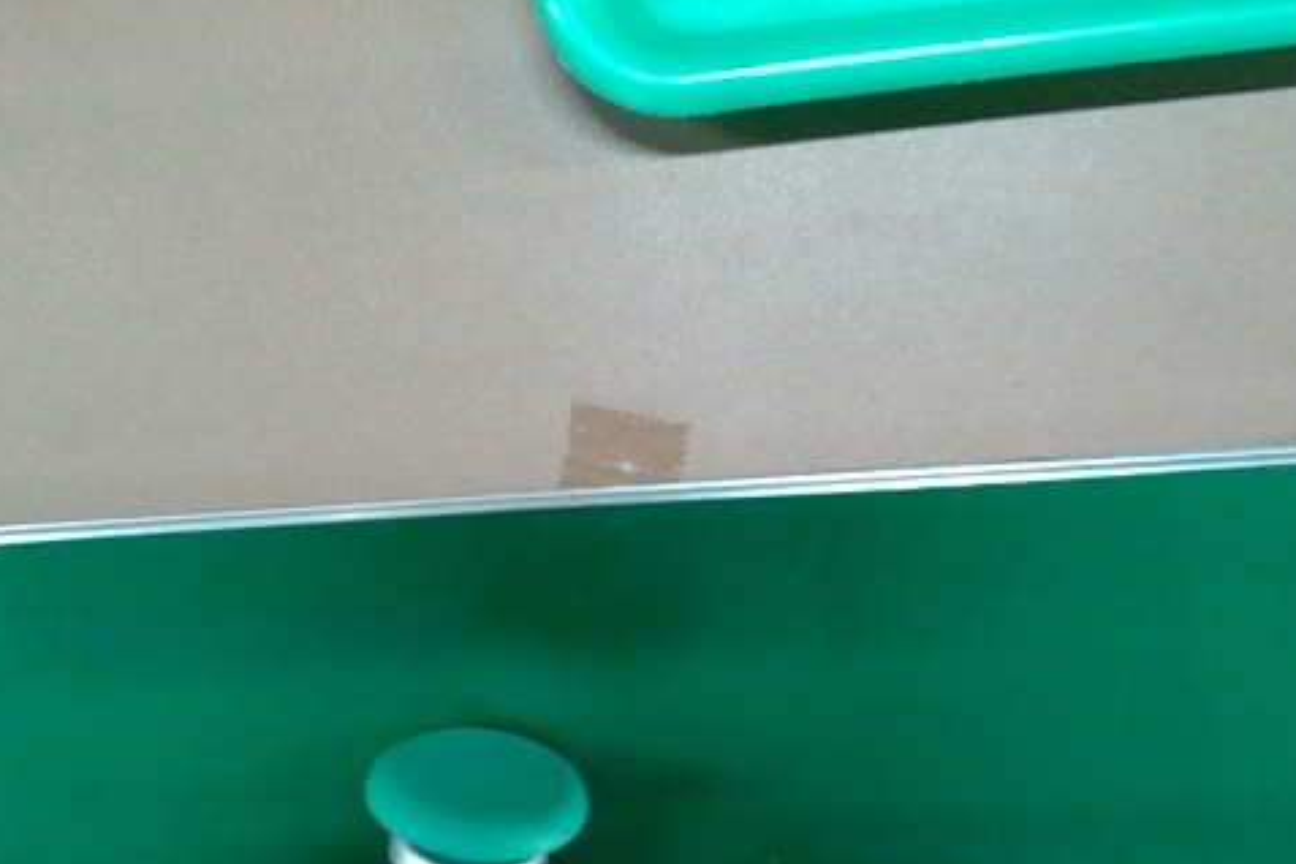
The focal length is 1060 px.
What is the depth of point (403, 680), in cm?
19.9
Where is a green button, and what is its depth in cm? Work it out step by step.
Location: (482, 800)
Edges: (368, 797), (585, 797)
Apparent size = 585 - 368 = 217 px
Physical size ≈ 3.8 cm
Distance from the camera = focal length * physical size / apparent size = 1060 * 3.8 / 217 = 18.6 cm
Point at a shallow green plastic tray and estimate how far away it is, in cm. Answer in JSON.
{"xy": [675, 25], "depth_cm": 23.5}
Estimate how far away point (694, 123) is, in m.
0.24
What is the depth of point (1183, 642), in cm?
19.1
